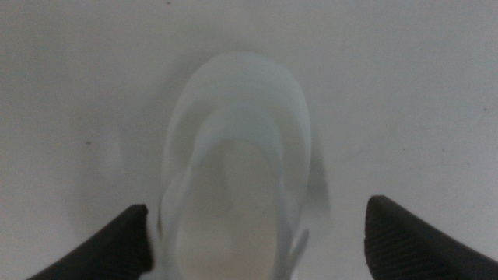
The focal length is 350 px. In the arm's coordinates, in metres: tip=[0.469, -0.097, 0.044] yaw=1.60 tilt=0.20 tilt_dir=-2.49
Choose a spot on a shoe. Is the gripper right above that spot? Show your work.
Shoe: pixel (236, 179)
Where the gripper would land: (267, 205)
Error right in the picture ≈ -0.012 m
Error up in the picture ≈ 0.010 m
Picture right, in the arm's axes = (cos(yaw), sin(yaw)) = (cos(1.60), sin(1.60)) = (-0.029, 1.000)
Picture up, in the arm's axes = (-sin(yaw), cos(yaw)) = (-1.000, -0.029)
Move = error right * picture right + error up * picture up = -0.012 * (-0.029, 1.000) + 0.010 * (-1.000, -0.029) = (-0.010, -0.012) m
Target = tip + move = (0.469, -0.097) + (-0.010, -0.012) = (0.459, -0.109) m
Distance to move = sqrt((-0.010)^2 + (-0.012)^2) = 0.016 m
Lined up (within 0.02 m)? 0.016 < 0.02, so yes
